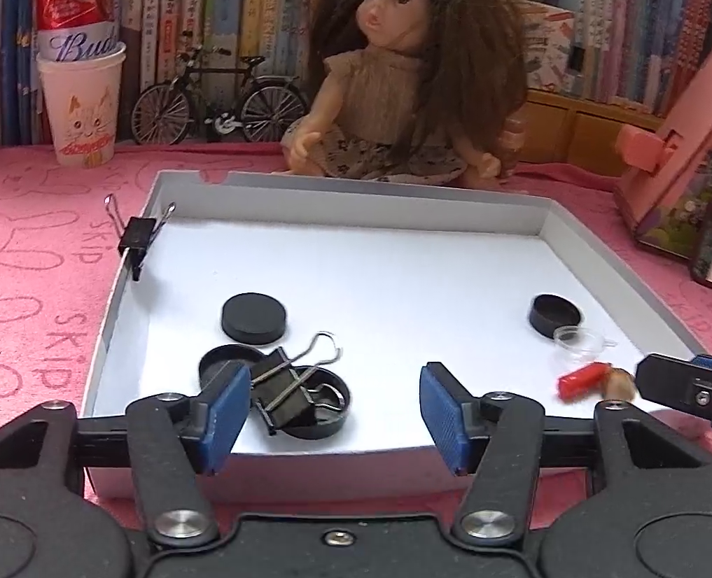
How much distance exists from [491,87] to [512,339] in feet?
0.70

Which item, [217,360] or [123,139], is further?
[123,139]

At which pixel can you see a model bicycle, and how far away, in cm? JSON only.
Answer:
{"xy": [218, 99], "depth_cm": 46.4}

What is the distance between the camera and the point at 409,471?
6.91 inches

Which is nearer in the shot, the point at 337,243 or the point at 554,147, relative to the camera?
the point at 337,243

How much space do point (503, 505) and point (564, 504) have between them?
15.5 centimetres

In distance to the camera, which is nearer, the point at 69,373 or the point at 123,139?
the point at 69,373

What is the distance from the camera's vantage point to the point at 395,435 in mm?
216

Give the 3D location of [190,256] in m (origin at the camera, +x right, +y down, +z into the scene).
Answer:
(-0.099, -0.019, 0.300)

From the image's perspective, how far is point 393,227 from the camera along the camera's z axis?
37.5 centimetres

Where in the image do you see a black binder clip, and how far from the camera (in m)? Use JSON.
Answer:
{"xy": [288, 381], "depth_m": 0.200}

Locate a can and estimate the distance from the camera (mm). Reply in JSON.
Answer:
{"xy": [75, 6], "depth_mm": 310}

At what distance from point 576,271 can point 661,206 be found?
136mm

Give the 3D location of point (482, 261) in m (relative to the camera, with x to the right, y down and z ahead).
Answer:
(0.088, -0.019, 0.357)

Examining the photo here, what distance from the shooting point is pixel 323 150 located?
41.2 centimetres

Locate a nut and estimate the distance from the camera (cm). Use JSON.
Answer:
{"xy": [617, 385], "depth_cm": 24.2}

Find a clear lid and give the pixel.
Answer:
(580, 342)

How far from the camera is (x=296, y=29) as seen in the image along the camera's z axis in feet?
1.51

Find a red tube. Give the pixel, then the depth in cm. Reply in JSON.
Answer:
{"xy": [580, 381], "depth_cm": 24.9}

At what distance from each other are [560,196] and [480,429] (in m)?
0.47

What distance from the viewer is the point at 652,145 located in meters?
0.42

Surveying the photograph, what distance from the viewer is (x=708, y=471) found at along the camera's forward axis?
6.5 cm

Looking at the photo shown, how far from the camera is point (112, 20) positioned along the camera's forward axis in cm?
34.1
